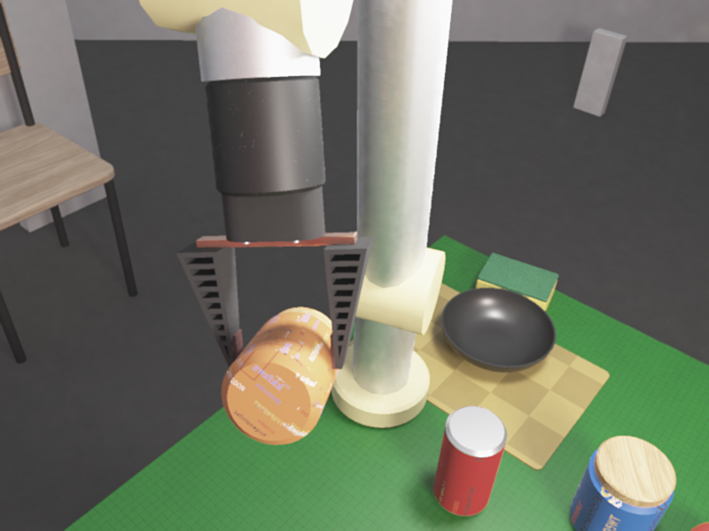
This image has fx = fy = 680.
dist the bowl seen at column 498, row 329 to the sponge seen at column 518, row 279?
About 9.4 cm.
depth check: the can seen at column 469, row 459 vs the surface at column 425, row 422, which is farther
The surface at column 425, row 422.
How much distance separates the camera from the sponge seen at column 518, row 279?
About 105.0 cm.
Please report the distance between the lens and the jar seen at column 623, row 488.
About 68.9 cm.
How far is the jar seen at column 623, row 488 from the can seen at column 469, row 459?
About 15.6 cm.
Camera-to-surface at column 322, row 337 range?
About 48.3 cm.
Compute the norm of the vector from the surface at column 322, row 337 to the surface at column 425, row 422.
About 44.1 cm.
